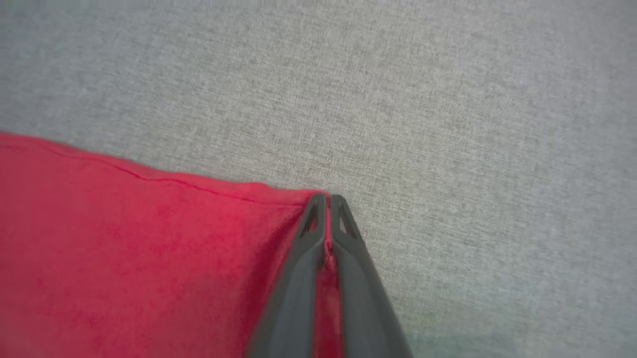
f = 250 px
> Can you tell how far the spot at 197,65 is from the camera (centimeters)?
10.9 cm
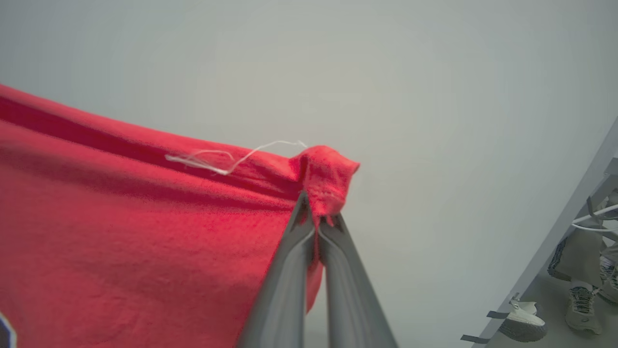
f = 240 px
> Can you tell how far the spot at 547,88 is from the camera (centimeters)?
30.9 cm
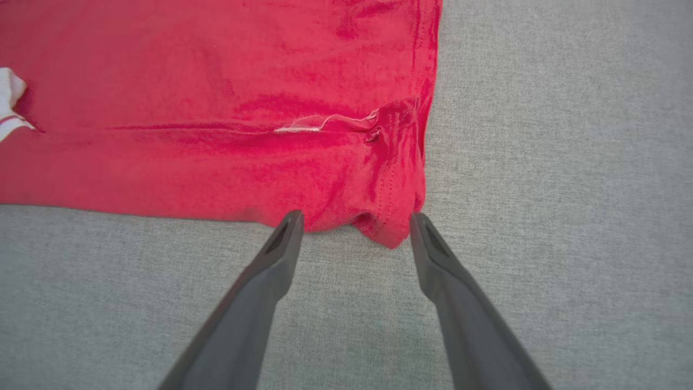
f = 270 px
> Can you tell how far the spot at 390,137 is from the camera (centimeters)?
14.5 cm
